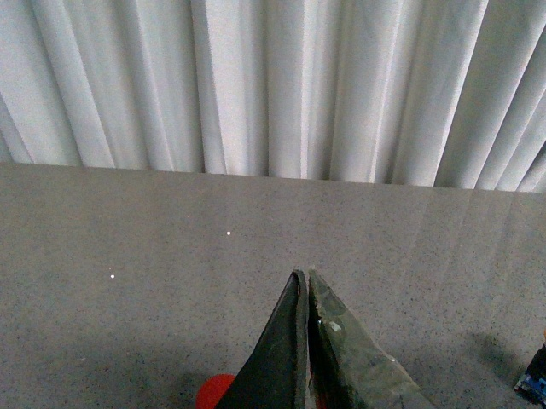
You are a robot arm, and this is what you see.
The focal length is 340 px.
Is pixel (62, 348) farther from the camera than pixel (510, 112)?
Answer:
no
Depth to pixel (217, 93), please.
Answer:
59.9 cm
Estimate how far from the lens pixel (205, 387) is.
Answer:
24.0 cm
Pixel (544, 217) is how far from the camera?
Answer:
56.6 cm
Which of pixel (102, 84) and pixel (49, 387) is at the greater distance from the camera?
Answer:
pixel (102, 84)
